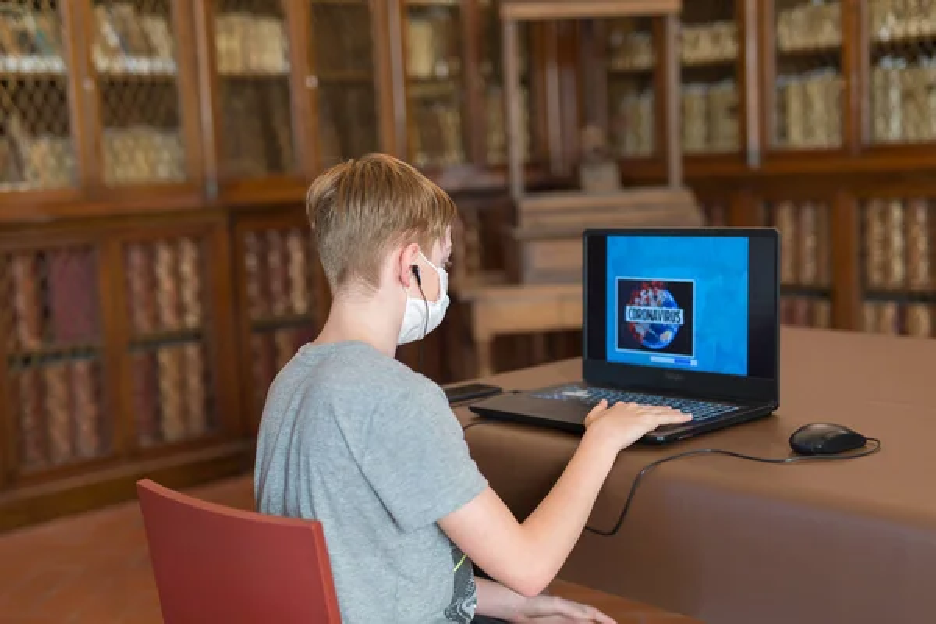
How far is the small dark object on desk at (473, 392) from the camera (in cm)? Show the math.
Opposite edges: (446, 397), (502, 388)
Physical size: about 9.9 cm
Size in the image = sqrt((502 - 446)^2 + (397 - 388)^2) = 57 px
Focal length: about 1150 px
Distance = focal length * physical size / size in the image = 1150 * 9.9 / 57 = 199.7 cm
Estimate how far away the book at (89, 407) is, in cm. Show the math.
Opposite edges: (84, 357), (90, 457)
Physical size: about 35.6 cm
Size in the image = sqrt((90 - 84)^2 + (457 - 357)^2) = 100 px
Distance = focal length * physical size / size in the image = 1150 * 35.6 / 100 = 409.4 cm
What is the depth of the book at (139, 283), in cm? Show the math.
Opposite edges: (138, 243), (144, 333)
Physical size: about 32.9 cm
Size in the image = sqrt((144 - 138)^2 + (333 - 243)^2) = 90 px
Distance = focal length * physical size / size in the image = 1150 * 32.9 / 90 = 420.4 cm
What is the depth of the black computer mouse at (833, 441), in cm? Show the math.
Opposite edges: (788, 439), (867, 438)
Physical size: about 10.1 cm
Size in the image = sqrt((867 - 788)^2 + (439 - 438)^2) = 79 px
Distance = focal length * physical size / size in the image = 1150 * 10.1 / 79 = 147.0 cm
